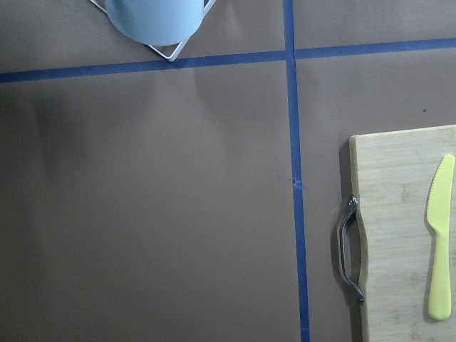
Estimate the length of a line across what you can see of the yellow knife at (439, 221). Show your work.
Actual span ~ 16.7 cm
Opposite edges: (437, 320), (441, 160)
Span in pixels = sqrt((441 - 437)**2 + (320 - 160)**2) = 160 px
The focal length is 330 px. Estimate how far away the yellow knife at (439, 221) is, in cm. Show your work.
Distance = focal length * actual span / span in pixels = 330 * 16.7 / 160 = 34.4 cm
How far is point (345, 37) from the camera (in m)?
0.34
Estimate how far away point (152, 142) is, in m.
0.35
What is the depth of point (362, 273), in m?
0.36
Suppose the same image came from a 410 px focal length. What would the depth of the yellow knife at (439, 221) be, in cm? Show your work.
Distance = focal length * actual span / span in pixels = 410 * 16.7 / 160 = 42.8 cm
